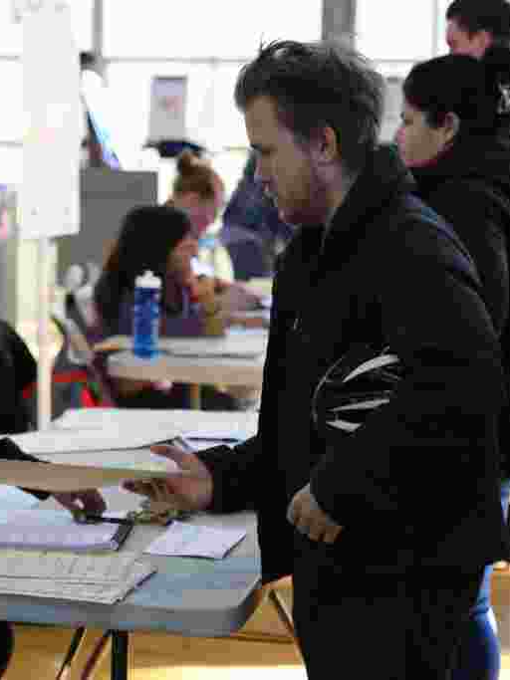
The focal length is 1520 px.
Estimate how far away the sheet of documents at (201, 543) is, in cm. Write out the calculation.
Edge pixels: (144, 551), (246, 532)
Actual size ≈ 15.9 cm
Size in the image = √((246 - 144)² + (551 - 532)²) = 104 px
Distance = focal length · actual size / size in the image = 1520 · 15.9 / 104 = 232.4 cm
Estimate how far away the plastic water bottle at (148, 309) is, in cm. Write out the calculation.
Edge pixels: (148, 270), (144, 358)
Actual size ≈ 27.4 cm
Size in the image = √((148 - 144)² + (358 - 270)²) = 88 px
Distance = focal length · actual size / size in the image = 1520 · 27.4 / 88 = 473.3 cm
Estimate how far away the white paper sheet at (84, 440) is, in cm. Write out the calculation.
Edge pixels: (19, 446), (176, 430)
Actual size ≈ 32.0 cm
Size in the image = √((176 - 19)² + (446 - 430)²) = 158 px
Distance = focal length · actual size / size in the image = 1520 · 32.0 / 158 = 307.8 cm
